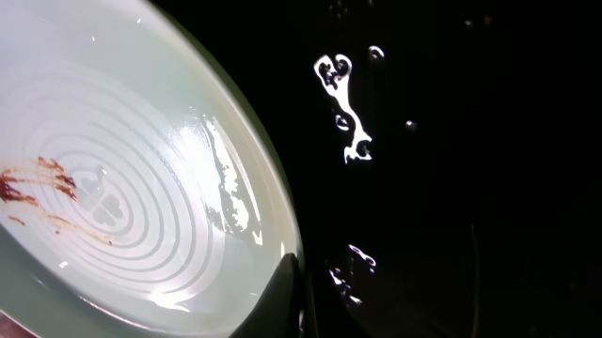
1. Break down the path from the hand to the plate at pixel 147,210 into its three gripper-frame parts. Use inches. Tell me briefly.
Approximately 2.5 inches left, 0.1 inches up and 1.4 inches forward.
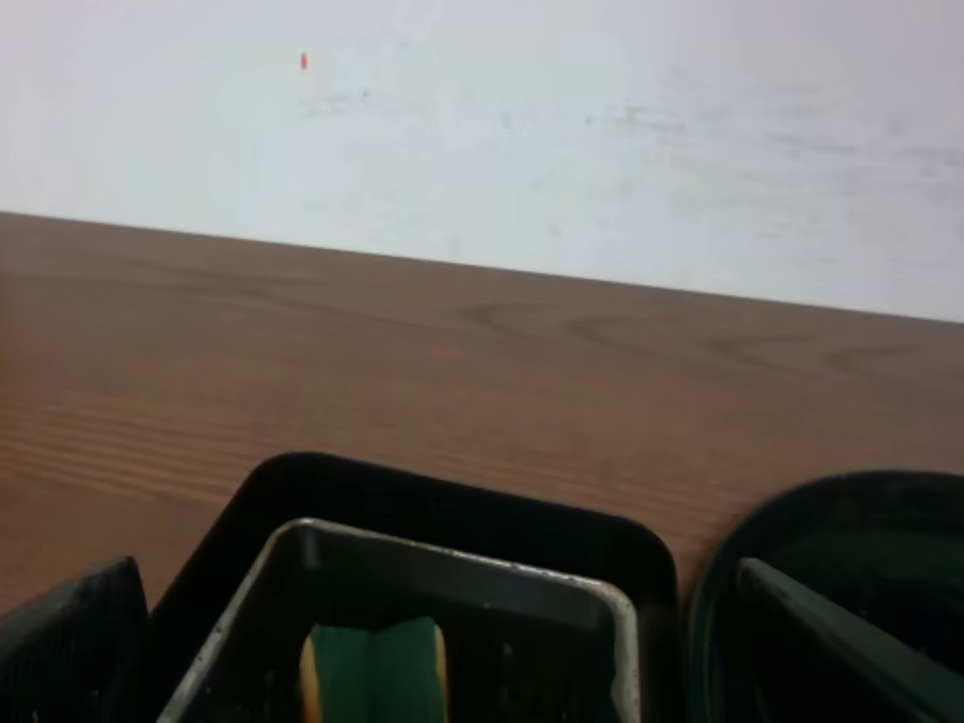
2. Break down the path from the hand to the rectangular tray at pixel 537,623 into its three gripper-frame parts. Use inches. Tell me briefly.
Approximately 1.8 inches right, 6.1 inches down and 5.3 inches forward.
